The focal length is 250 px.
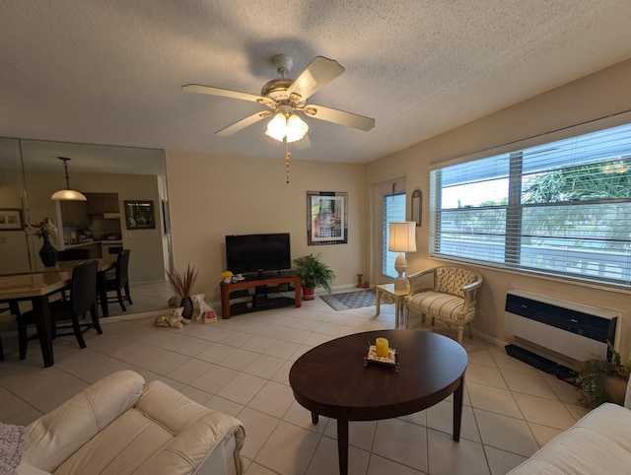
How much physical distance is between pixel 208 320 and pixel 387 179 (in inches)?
138

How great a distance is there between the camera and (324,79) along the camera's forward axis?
1.34 meters

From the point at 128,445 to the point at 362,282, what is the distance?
420cm

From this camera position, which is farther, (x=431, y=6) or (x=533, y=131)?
(x=533, y=131)

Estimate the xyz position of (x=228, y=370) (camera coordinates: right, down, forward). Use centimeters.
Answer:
(-81, 123, 232)

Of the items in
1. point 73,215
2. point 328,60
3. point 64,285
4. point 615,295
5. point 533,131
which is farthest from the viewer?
point 73,215

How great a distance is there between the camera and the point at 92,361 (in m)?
2.53

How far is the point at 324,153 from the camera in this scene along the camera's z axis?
13.1ft

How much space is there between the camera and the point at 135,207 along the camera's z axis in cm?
391

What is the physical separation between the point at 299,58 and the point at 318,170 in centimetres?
286

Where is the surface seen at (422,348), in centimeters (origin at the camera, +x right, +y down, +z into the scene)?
(73, 75, 170)

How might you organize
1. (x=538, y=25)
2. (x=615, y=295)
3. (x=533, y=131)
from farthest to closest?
(x=533, y=131), (x=615, y=295), (x=538, y=25)

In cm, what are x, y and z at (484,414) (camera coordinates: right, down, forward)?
(117, 122, 174)

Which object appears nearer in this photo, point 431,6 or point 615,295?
point 431,6

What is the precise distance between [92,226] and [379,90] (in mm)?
4260

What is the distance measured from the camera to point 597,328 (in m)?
1.84

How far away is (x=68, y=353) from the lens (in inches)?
105

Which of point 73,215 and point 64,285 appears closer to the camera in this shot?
point 64,285

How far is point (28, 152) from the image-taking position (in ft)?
10.3

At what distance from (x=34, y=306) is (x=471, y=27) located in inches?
163

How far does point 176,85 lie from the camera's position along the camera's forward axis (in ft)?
6.36

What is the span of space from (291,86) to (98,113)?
2.16m

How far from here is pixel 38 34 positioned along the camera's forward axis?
140 centimetres
